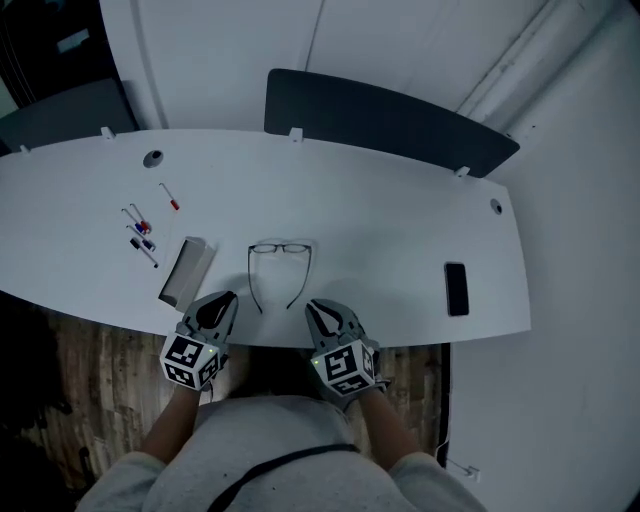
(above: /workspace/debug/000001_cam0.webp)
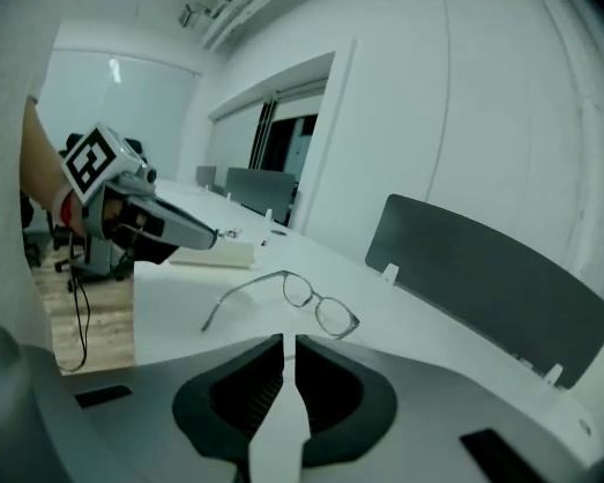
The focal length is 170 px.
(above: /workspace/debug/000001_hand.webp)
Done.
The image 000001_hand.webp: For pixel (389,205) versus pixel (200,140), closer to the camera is pixel (389,205).
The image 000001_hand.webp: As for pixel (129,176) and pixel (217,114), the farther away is pixel (217,114).
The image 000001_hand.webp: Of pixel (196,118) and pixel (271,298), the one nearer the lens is pixel (271,298).
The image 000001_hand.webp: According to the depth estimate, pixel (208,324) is 18.9 centimetres from the camera.
